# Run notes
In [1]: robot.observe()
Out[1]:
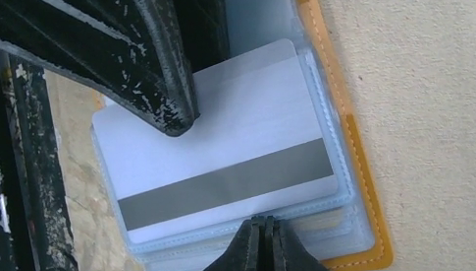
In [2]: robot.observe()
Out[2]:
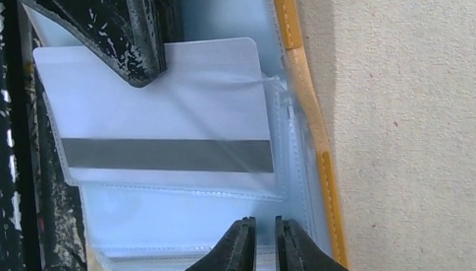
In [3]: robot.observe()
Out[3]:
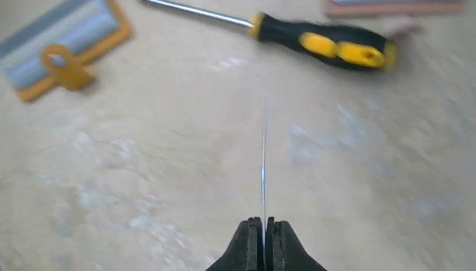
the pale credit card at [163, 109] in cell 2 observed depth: 15 cm
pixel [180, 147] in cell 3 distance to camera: 33 cm
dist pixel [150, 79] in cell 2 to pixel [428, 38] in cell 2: 10 cm
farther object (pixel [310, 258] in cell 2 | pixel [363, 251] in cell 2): Pixel [363, 251] in cell 2
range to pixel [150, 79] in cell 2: 14 cm
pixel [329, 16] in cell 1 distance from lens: 15 cm
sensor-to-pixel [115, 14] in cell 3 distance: 34 cm
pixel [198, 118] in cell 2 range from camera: 14 cm
